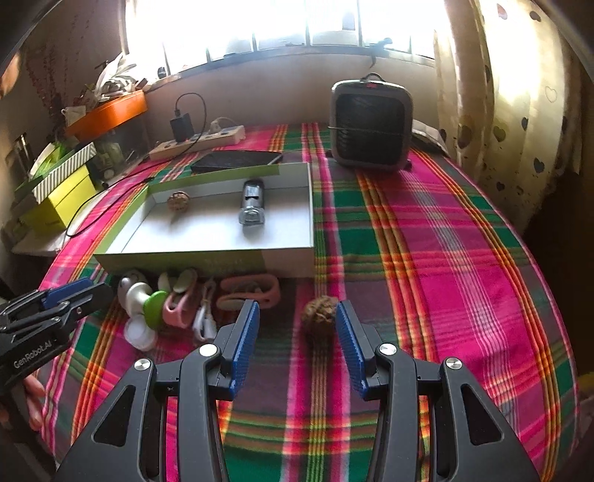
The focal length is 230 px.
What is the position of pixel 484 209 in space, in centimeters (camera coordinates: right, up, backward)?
(26.5, 5.5, -23.5)

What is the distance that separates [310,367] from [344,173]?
10.30 inches

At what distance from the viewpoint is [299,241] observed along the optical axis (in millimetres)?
217

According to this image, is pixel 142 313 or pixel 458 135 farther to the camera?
pixel 458 135

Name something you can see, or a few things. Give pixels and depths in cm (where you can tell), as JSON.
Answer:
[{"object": "pink clip", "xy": [178, 307], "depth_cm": 15.1}, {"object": "curtain", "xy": [512, 111]}, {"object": "white cable", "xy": [204, 318]}, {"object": "grey desk heater", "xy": [371, 122], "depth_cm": 25.8}]

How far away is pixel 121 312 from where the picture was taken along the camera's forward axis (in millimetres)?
172

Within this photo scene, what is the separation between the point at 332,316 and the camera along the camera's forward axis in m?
0.139

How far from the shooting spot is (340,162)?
319 millimetres

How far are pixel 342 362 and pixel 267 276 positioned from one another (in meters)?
0.084

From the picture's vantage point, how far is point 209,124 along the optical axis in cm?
55.9

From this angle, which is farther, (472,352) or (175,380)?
(472,352)

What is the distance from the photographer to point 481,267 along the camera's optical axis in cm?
17.3

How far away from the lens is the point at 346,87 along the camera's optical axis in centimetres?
24.2

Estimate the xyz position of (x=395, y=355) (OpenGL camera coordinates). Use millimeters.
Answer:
(37, -40, -72)

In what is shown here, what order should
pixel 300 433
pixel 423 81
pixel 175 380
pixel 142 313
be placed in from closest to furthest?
pixel 175 380 → pixel 300 433 → pixel 142 313 → pixel 423 81

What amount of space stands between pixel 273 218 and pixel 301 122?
1.409 ft

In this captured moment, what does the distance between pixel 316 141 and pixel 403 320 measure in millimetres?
386

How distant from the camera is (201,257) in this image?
0.173 metres
